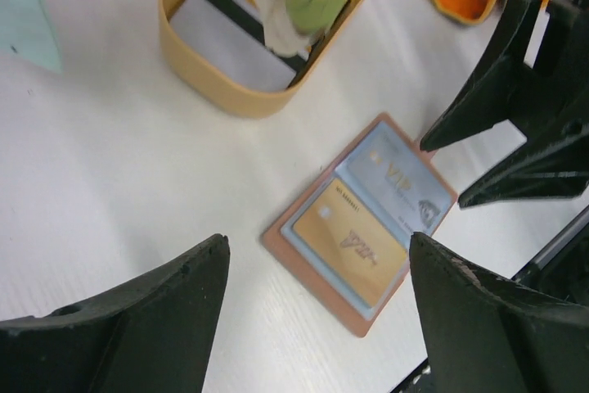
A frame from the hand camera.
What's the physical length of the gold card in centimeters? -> 9
